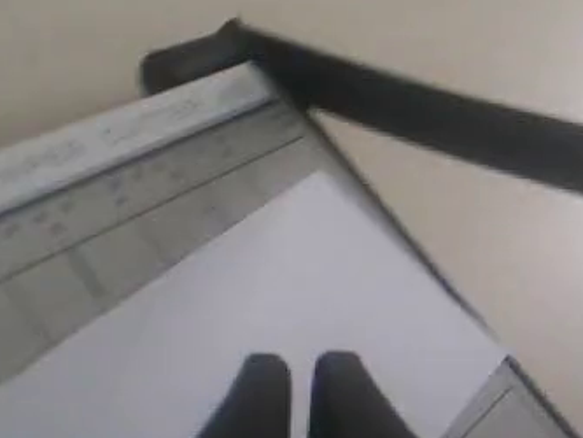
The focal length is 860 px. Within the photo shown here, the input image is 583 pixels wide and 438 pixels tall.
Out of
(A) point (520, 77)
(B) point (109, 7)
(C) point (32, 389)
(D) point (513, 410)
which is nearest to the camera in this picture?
(C) point (32, 389)

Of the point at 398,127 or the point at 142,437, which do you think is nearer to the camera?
the point at 142,437

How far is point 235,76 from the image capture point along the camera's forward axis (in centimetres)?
34.5

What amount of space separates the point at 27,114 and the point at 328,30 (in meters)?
0.17

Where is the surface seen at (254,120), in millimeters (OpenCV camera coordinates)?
(-15, -40, 345)

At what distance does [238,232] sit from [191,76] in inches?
2.86

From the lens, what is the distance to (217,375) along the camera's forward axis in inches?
10.95

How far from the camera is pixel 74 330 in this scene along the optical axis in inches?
10.55

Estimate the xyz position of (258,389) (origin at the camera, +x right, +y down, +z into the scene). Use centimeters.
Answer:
(-0.4, 2.0, 10.3)

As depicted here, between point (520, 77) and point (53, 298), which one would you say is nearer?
point (53, 298)

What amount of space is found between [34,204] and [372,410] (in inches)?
8.29

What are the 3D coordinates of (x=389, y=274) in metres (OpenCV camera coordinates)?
(0.038, 0.021, 0.330)

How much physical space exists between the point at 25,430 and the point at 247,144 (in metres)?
0.14

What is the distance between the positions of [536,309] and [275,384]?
1.004 feet

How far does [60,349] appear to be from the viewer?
0.26 meters

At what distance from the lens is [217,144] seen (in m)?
0.33

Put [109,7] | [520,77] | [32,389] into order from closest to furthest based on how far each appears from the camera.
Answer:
[32,389]
[109,7]
[520,77]

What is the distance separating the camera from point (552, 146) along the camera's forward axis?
0.28m

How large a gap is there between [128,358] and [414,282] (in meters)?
0.12

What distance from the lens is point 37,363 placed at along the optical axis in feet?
0.85

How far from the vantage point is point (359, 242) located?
334 mm

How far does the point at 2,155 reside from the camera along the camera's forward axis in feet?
0.92

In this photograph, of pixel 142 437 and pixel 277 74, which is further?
pixel 277 74
